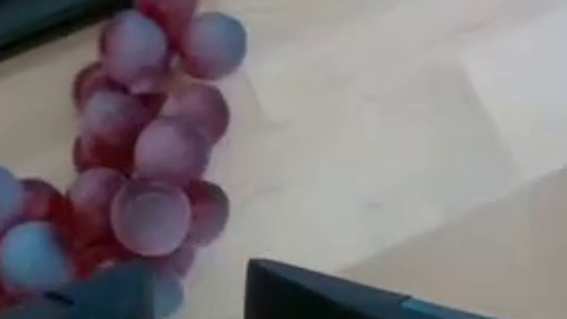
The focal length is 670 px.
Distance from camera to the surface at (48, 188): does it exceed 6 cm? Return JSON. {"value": true}
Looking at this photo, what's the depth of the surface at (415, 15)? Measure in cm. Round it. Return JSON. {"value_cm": 23}
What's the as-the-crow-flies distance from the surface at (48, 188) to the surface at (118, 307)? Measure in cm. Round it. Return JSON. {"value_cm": 9}
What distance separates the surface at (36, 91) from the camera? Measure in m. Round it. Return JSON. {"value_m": 0.19}
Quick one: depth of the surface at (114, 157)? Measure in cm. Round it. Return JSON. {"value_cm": 16}
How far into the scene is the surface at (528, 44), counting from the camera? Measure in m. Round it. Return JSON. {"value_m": 0.23}
